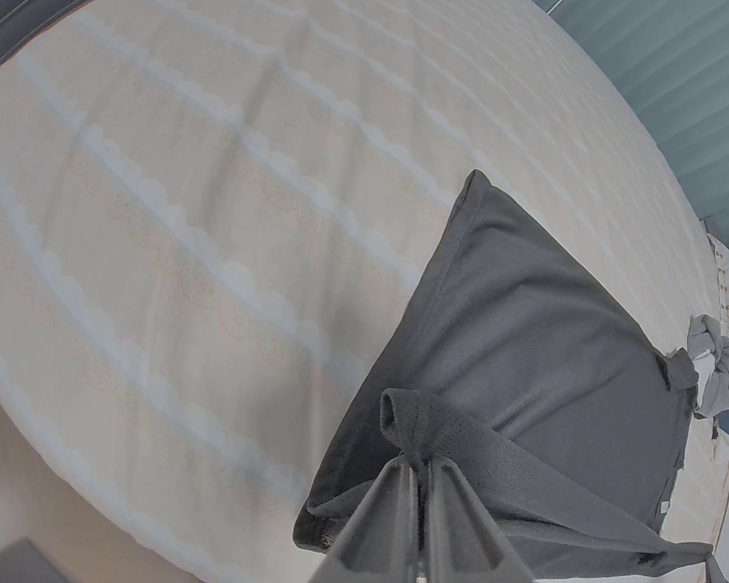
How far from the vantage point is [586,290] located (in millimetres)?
234

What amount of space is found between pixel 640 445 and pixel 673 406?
14.7 cm

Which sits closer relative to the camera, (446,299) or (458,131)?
(446,299)

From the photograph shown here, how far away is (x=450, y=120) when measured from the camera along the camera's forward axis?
9.94 inches

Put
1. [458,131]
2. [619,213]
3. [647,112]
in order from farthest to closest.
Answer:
[647,112], [619,213], [458,131]

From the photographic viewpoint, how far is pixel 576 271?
0.776 ft

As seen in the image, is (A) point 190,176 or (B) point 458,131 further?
(B) point 458,131

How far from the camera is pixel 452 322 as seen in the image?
0.621 ft

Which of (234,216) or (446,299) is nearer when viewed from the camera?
(234,216)

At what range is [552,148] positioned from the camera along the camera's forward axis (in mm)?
306

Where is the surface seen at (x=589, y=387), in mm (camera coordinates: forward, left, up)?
(206, -211, -90)

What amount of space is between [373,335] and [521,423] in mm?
132

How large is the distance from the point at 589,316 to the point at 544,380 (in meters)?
0.097

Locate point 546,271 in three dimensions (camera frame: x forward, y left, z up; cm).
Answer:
(22.2, -16.1, 2.1)

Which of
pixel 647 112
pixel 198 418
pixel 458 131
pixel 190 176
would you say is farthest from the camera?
pixel 647 112

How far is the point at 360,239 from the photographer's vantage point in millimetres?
192

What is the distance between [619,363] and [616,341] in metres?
0.026

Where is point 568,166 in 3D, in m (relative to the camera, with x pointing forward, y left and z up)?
(0.307, -0.266, 0.177)

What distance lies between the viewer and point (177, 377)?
0.460 ft

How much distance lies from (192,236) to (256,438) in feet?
0.397

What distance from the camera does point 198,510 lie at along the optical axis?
4.85 inches

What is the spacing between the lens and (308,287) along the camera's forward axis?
0.175m

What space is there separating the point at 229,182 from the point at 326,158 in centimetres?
6.9
